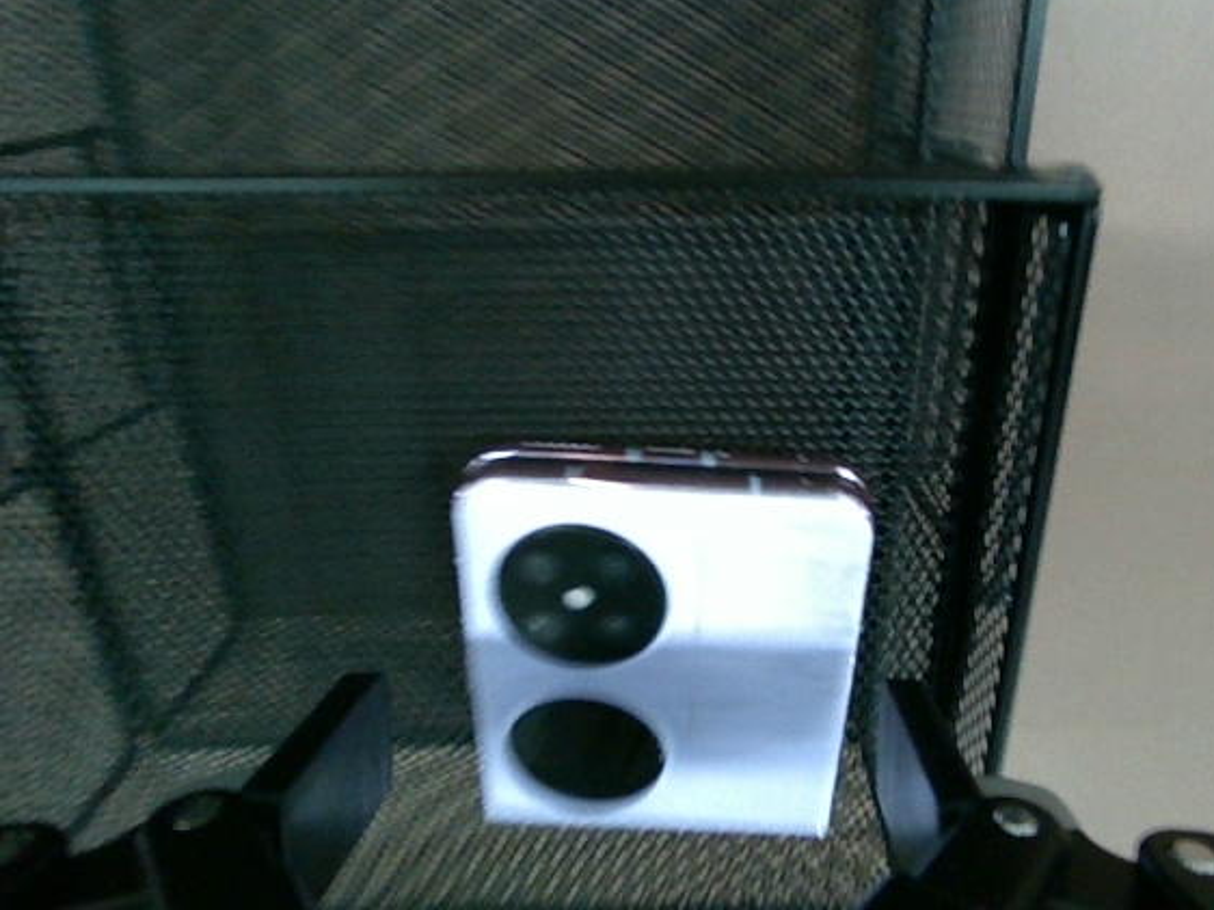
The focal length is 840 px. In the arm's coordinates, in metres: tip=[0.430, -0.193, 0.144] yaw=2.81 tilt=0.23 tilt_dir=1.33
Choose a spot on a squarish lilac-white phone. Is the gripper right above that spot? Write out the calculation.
Squarish lilac-white phone: at (666, 651)
Going straight down, the gripper lands at: (643, 663)
Gap right in the image ≈ 0.005 m
Gap up in the image ≈ 0.003 m
Image right, in the arm's axes = (cos(yaw), sin(yaw)) = (cos(2.81), sin(2.81)) = (-0.946, 0.326)
Image up, in the arm's axes = (-sin(yaw), cos(yaw)) = (-0.326, -0.946)
Move = gap right × image right + gap up × image up = 0.005 × (-0.946, 0.326) + 0.003 × (-0.326, -0.946) = (-0.006, -0.001) m
Goal = tip + move = (0.430, -0.193) + (-0.006, -0.001) = (0.424, -0.194) m
Length of the move = √((-0.006)² + (-0.001)²) = 0.006 m
Lined up (within 0.02 m)? 0.006 < 0.02, so yes
